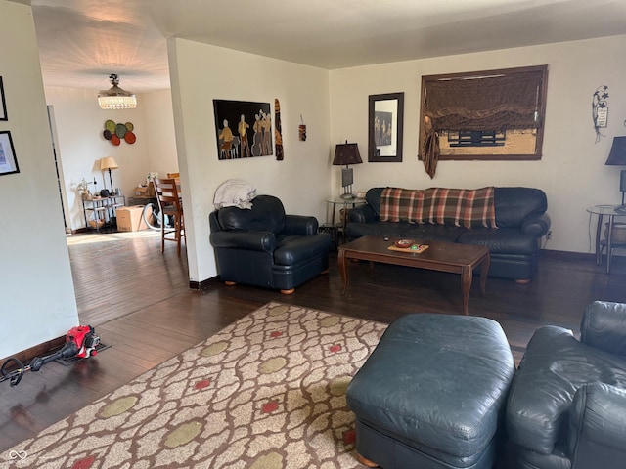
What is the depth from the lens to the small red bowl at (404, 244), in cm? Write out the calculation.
Edges: (394, 244), (413, 244)
True size across the view: about 17.0 cm
Size in pixels = 413 - 394 = 19 px
Focal length: about 430 px
Distance = focal length * true size / size in pixels = 430 * 17.0 / 19 = 384.7 cm
